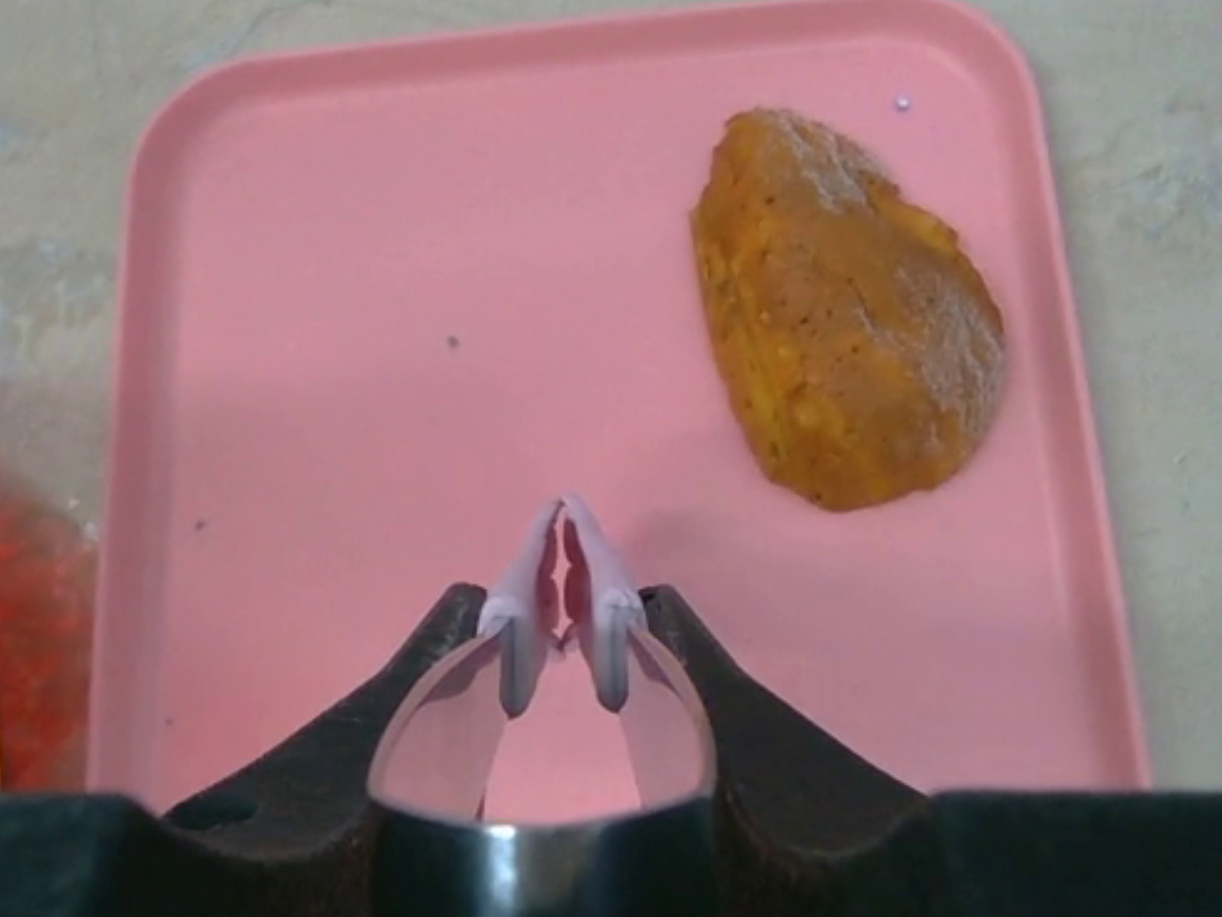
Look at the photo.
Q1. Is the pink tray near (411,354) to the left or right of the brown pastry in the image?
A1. left

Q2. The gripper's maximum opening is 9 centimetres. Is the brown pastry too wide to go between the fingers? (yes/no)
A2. No

